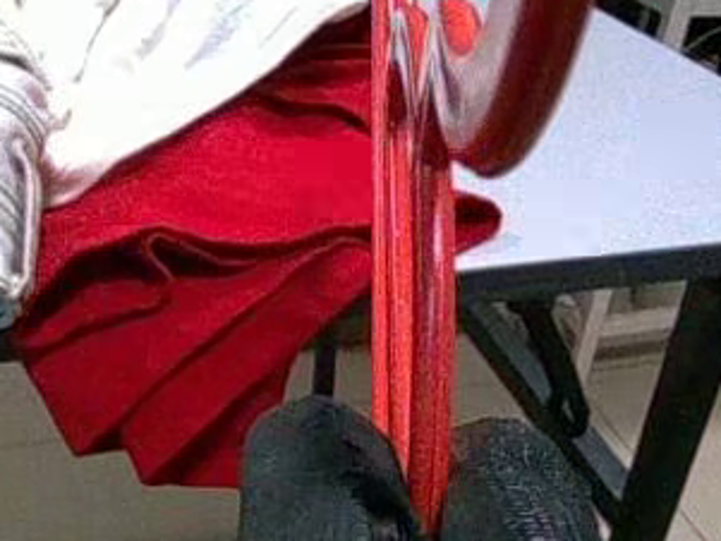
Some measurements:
What's the z-distance of the spot at (44, 326) from the camera in centimeters? Roughly is fine. Spell it out.

Thirty centimetres

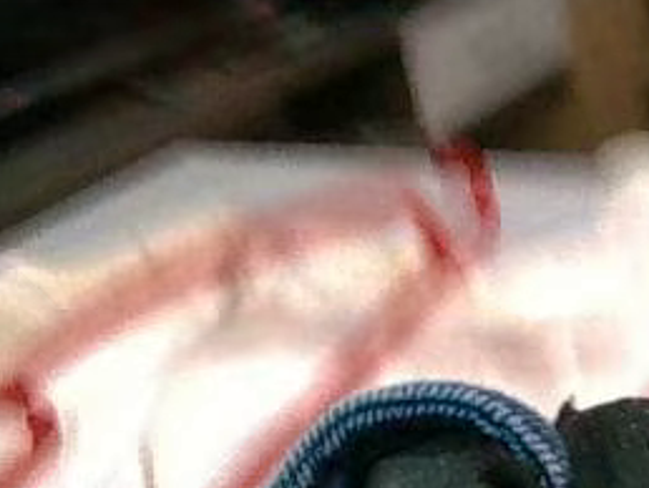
What's the z-distance of the spot at (71, 235) from the camera in centimeters? Roughly is fine. Spell it out.

Eighty-four centimetres

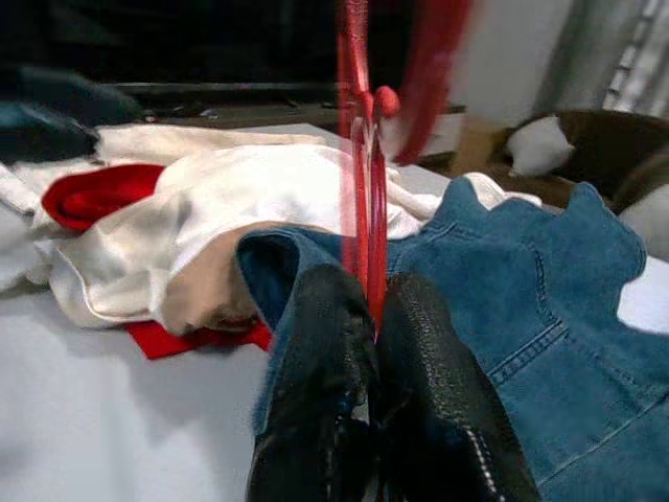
What's the z-distance of the spot at (42, 408) from the camera in centimeters? Roughly is fine. Spell it out.

Twenty-five centimetres

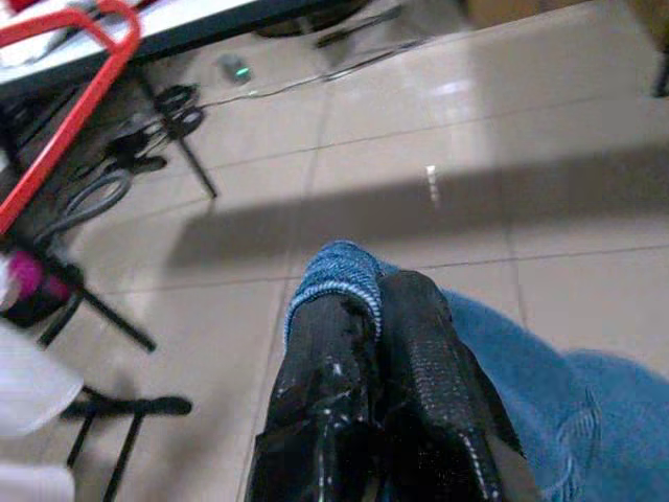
What's the z-distance of the spot at (368, 322) from the camera in centimeters? Roughly is fine. Spell it out.

Seven centimetres

